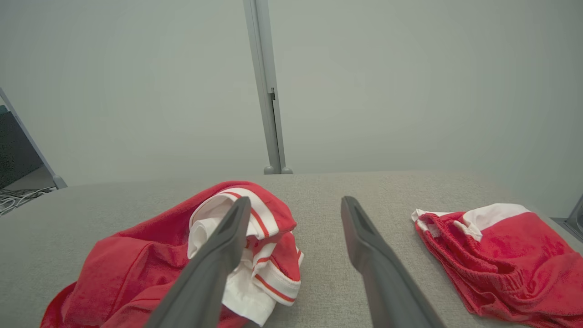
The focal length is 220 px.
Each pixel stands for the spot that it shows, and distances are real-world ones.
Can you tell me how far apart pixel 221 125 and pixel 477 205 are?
0.707 metres

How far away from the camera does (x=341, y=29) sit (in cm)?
57.2

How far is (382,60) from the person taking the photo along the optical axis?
593 mm

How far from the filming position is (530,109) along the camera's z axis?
23.47 inches

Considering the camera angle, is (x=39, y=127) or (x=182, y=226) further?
(x=39, y=127)

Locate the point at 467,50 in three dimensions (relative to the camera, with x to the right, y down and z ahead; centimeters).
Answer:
(45.4, -33.5, 55.4)

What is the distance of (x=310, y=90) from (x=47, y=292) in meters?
0.669

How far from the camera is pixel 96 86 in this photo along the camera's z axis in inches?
28.97

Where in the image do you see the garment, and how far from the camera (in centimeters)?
(145,255), 20.5 centimeters

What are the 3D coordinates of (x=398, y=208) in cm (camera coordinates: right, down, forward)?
(16.5, 4.2, 34.1)

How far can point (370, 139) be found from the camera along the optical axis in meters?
0.706

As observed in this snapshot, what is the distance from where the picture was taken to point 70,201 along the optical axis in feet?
1.540

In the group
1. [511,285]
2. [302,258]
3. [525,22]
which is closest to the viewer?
[511,285]

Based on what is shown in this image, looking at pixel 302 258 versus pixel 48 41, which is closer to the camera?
pixel 302 258

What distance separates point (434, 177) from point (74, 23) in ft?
3.509

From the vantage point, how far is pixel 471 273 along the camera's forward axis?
20.0cm

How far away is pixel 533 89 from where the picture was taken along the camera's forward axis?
1.872 ft

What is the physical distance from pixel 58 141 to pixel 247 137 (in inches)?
31.03
